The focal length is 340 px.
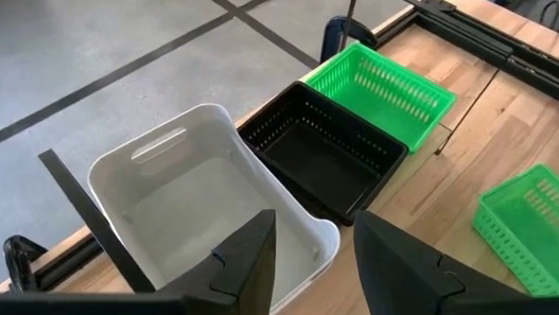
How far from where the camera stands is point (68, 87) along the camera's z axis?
178.6cm

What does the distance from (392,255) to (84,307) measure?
0.200ft

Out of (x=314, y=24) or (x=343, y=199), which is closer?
(x=343, y=199)

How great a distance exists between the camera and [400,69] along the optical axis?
1.495 ft

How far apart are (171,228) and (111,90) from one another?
1631mm

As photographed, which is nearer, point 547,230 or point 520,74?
point 547,230

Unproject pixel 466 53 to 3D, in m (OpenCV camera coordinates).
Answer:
(0.345, -0.192, 0.625)

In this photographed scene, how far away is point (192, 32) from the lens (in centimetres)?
204.8

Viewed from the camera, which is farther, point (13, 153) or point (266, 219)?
point (13, 153)

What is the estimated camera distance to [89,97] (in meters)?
1.75

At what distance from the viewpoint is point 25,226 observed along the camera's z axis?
133.9 centimetres

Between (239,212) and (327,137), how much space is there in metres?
0.17

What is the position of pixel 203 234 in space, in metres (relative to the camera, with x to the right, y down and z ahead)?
(-0.083, 0.084, 0.373)

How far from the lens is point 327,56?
0.71 metres

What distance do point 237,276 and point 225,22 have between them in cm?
222.7

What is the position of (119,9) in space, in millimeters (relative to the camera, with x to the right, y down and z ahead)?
(-997, -925, 2183)

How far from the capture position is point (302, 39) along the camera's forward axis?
6.566 ft

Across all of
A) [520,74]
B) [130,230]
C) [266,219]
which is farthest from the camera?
[520,74]

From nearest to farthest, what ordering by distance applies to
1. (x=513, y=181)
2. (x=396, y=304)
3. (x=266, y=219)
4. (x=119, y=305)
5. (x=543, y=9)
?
(x=119, y=305)
(x=396, y=304)
(x=266, y=219)
(x=513, y=181)
(x=543, y=9)

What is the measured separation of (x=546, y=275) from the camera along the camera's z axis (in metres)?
0.35

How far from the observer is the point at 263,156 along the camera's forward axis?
393 mm

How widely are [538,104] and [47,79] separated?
6.876 ft

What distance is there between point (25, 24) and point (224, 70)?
126.8 centimetres
